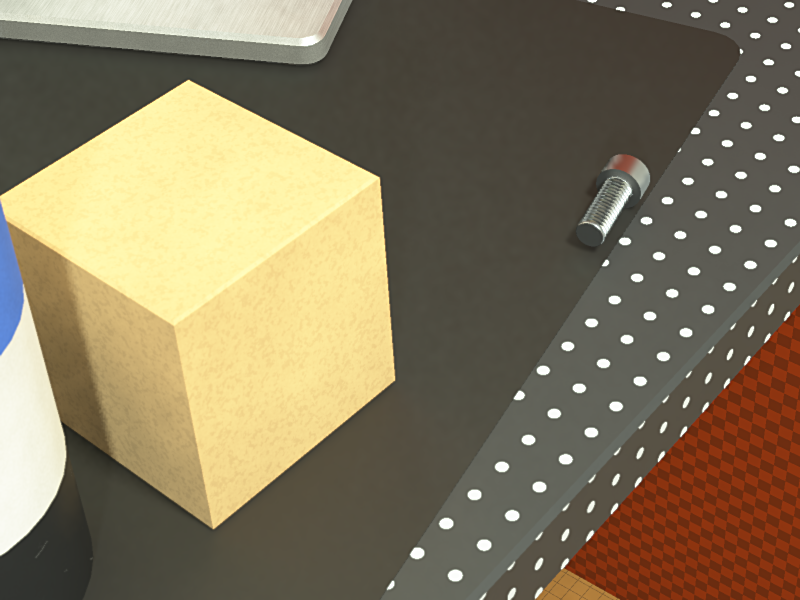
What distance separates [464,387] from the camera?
490 mm

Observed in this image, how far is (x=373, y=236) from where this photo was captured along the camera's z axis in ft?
1.48

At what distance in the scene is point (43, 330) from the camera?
0.46 metres

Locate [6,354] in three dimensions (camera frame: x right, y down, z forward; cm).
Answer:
(-8.9, 1.2, 37.6)

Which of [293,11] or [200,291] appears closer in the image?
[200,291]

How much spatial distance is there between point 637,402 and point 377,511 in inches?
3.30

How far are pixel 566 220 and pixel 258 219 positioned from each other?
0.478 feet

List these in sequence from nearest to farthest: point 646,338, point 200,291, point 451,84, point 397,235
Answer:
point 200,291 → point 646,338 → point 397,235 → point 451,84

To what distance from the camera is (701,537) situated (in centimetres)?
114.4

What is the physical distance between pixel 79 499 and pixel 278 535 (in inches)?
2.12

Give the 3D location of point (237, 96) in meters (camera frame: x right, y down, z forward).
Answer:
(-0.059, -0.074, 0.607)

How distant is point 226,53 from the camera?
622mm

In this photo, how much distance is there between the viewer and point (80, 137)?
59.3 centimetres

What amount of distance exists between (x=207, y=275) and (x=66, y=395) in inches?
3.22

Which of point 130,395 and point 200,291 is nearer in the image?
point 200,291

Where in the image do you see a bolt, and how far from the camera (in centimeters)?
(613, 197), 53.4 centimeters

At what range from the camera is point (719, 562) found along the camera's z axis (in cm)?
114.6

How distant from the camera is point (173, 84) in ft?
2.02
